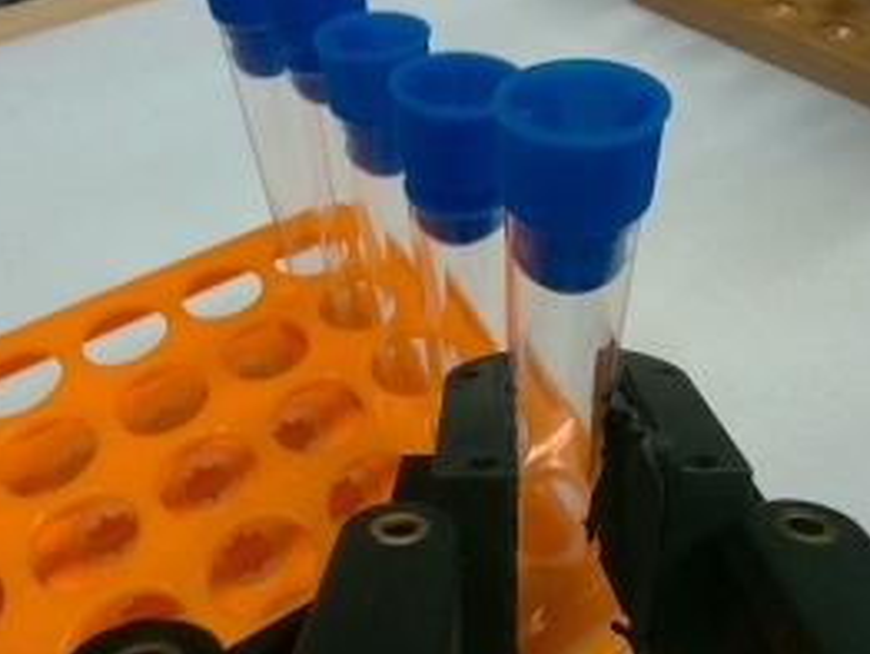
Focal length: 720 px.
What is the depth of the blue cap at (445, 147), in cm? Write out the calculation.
Actual span ≈ 1.8 cm
Opposite edges: (438, 232), (453, 54)
Span in pixels = √((453 - 438)² + (232 - 54)²) = 179 px
Depth = focal length × actual span / span in pixels = 720 × 1.8 / 179 = 7.2 cm
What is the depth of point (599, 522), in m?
0.094
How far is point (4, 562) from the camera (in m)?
0.120
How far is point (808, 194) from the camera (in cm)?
26.3
